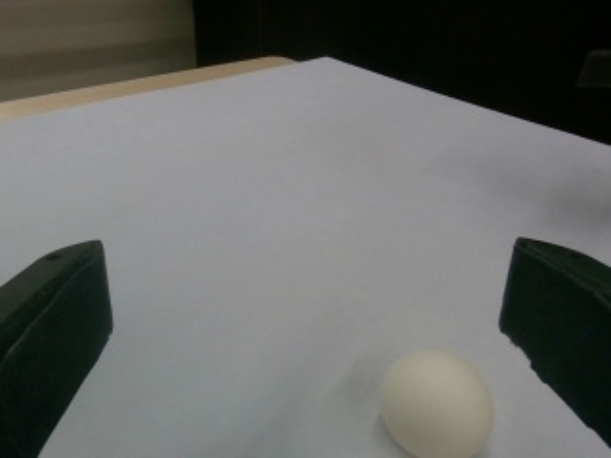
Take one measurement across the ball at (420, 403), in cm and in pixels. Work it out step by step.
True span ~ 4.5 cm
Opposite edges: (380, 403), (493, 403)
Span in the image = 493 - 380 = 113 px
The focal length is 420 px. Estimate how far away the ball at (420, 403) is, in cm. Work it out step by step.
Depth = focal length * true span / span in the image = 420 * 4.5 / 113 = 16.7 cm
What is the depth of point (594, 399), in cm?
6.8
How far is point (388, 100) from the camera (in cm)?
50.4
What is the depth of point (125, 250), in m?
0.242
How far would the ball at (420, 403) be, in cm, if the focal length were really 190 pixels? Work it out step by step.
Depth = focal length * true span / span in the image = 190 * 4.5 / 113 = 7.6 cm
